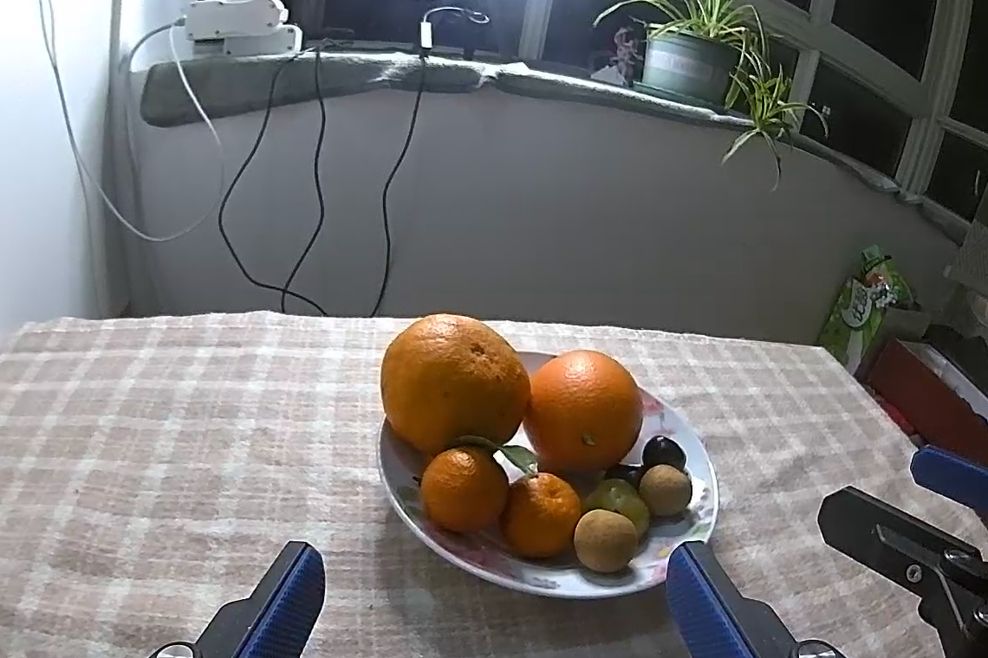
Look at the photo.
If you ran a tape measure from the lens to each object, which of the fruit at x=585, y=398 or the potted plant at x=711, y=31 would give the smaller reading?
the fruit
Which way should I slide the crop box to centre the potted plant, right or left?
right
Assuming the fruit at x=585, y=398 and the potted plant were identical in real size, which would cover more pixels, the potted plant or the fruit at x=585, y=398?
the fruit
